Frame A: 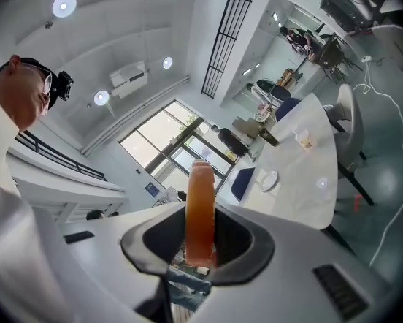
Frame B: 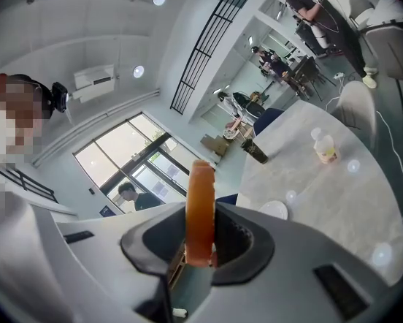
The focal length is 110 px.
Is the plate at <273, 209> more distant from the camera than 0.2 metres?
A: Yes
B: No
A
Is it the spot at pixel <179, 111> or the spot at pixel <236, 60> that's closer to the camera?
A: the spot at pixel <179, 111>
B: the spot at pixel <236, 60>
B
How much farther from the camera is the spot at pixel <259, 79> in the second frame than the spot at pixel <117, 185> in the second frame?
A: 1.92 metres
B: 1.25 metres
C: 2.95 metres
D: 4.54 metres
B
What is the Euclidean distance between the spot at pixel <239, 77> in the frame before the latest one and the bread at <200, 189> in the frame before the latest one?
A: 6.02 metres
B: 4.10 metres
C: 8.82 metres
A
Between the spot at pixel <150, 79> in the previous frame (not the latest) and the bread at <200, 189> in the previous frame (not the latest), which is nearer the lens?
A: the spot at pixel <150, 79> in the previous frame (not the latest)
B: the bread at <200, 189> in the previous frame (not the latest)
B
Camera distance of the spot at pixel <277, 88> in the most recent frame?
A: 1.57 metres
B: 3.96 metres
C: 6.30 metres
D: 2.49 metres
B
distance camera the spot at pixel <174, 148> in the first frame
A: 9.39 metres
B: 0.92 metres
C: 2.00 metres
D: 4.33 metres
D
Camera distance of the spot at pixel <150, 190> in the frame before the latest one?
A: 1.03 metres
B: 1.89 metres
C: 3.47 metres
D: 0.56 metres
C
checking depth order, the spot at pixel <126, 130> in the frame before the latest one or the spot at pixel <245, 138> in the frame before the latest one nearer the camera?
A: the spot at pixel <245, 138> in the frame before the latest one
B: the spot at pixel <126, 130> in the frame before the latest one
B
